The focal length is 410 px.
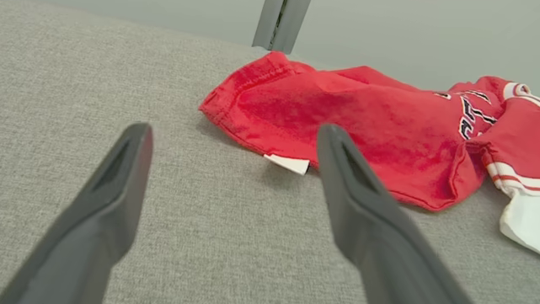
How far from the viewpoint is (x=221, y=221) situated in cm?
22.8

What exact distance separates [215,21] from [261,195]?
0.521 metres

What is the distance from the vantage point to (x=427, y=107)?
321mm

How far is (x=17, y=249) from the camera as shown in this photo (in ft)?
0.588

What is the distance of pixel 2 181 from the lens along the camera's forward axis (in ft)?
0.660

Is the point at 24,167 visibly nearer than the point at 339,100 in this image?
Yes

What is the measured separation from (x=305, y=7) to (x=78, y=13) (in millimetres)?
430

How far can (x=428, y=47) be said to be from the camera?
801mm

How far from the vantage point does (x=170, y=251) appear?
205 mm

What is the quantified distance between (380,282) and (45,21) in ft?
1.253

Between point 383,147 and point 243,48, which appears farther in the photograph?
point 243,48

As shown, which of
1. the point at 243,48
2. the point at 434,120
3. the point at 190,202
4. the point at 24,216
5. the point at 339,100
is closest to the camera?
the point at 24,216

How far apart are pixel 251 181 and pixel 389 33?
24.06 inches

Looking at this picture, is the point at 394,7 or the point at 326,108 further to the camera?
the point at 394,7

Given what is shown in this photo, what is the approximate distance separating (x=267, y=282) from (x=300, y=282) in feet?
0.060

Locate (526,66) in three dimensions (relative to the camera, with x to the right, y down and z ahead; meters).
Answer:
(0.514, -0.173, 0.866)

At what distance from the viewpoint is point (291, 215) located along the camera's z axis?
24.7cm

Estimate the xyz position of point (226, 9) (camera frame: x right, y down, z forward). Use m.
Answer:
(-0.072, -0.246, 0.687)

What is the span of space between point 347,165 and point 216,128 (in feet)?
0.662

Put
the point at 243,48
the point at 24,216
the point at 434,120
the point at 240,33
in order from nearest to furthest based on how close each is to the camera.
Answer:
the point at 24,216, the point at 434,120, the point at 243,48, the point at 240,33

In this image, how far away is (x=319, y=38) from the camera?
29.78 inches

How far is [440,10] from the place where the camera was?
756mm

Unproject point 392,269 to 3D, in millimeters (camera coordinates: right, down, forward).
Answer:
(20, 19, 73)
